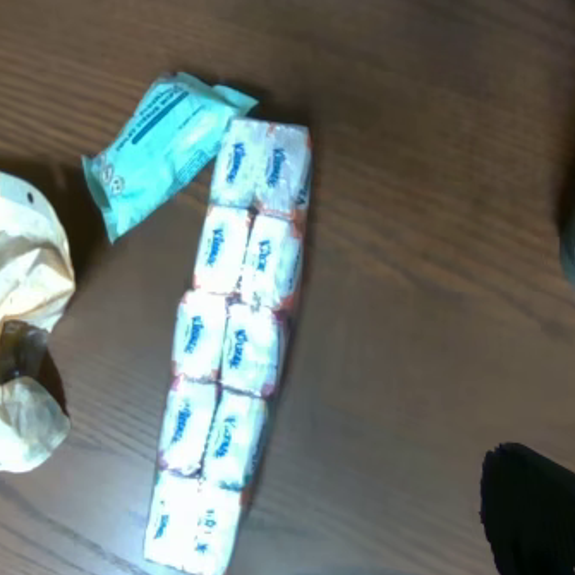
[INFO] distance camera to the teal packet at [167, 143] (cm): 36.8
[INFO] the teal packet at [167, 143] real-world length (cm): 11.3
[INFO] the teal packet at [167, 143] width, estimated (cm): 5.6
